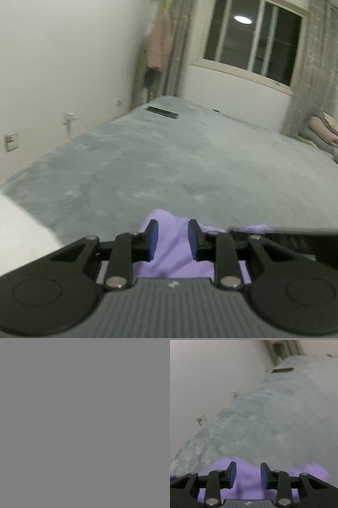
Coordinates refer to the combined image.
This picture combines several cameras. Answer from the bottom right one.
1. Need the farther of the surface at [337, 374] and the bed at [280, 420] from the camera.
surface at [337, 374]
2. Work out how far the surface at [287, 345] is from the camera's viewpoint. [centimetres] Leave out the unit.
186.0
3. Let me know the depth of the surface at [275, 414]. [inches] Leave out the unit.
14.3
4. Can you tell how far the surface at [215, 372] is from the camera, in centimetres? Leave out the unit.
126.1
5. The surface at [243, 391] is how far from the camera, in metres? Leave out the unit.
0.650
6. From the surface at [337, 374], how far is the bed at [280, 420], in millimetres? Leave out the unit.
467
